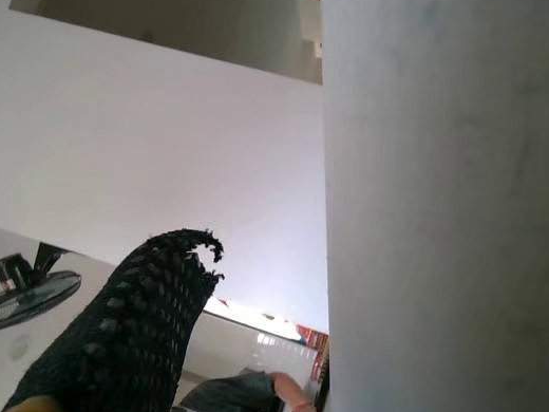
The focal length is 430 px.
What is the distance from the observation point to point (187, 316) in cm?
7.6

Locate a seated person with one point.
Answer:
(267, 411)

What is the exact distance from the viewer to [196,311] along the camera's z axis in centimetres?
7.9

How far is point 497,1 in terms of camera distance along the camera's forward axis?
0.04 meters

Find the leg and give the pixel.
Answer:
[458, 222]

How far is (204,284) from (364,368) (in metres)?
0.04

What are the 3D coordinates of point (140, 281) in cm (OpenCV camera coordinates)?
(-2.1, 1.2, 6.8)

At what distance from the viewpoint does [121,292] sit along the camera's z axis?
0.215ft

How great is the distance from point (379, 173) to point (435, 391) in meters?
0.03

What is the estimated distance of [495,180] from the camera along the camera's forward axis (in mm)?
47

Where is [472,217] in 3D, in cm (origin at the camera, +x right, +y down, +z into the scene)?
(2.3, 0.1, 4.9)

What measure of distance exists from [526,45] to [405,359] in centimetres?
4.0

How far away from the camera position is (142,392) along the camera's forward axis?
0.06m

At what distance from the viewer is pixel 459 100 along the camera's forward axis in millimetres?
47

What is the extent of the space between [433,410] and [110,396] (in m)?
0.04

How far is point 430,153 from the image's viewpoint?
0.158 feet
